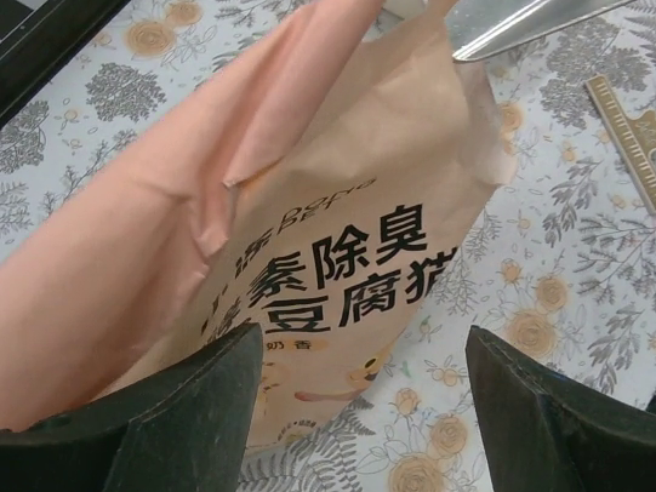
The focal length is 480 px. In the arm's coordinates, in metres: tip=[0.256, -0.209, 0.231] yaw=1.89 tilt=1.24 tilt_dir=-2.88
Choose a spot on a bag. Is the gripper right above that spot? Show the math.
Bag: pixel (349, 222)
Going straight down, the gripper lands at: (333, 386)
Error right in the picture ≈ -0.005 m, ignoring height (the point only appears right of the landing spot because of the viewpoint)
Error up in the picture ≈ 0.043 m
Picture right, in the arm's axes = (cos(yaw), sin(yaw)) = (cos(1.89), sin(1.89)) = (-0.314, 0.949)
Picture up, in the arm's axes = (-sin(yaw), cos(yaw)) = (-0.949, -0.314)
Move = error right × picture right + error up × picture up = -0.005 × (-0.314, 0.949) + 0.043 × (-0.949, -0.314) = (-0.039, -0.018) m
Goal = tip + move = (0.256, -0.209) + (-0.039, -0.018) = (0.217, -0.227) m
Length of the move = √((-0.039)² + (-0.018)²) = 0.043 m
Lined up (within 0.02 m)? 0.043 ≥ 0.02, so no
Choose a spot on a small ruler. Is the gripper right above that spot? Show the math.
Small ruler: pixel (638, 137)
Going straight down, the gripper lands at: (333, 386)
Error right in the picture ≈ 0.287 m
Error up in the picture ≈ 0.250 m
Picture right, in the arm's axes = (cos(yaw), sin(yaw)) = (cos(1.89), sin(1.89)) = (-0.314, 0.949)
Picture up, in the arm's axes = (-sin(yaw), cos(yaw)) = (-0.949, -0.314)
Move = error right × picture right + error up × picture up = 0.287 × (-0.314, 0.949) + 0.250 × (-0.949, -0.314) = (-0.327, 0.194) m
Goal = tip + move = (0.256, -0.209) + (-0.327, 0.194) = (-0.071, -0.015) m
Length of the move = √((-0.327)² + 0.194²) = 0.380 m
Lined up (within 0.02 m)? 0.380 ≥ 0.02, so no
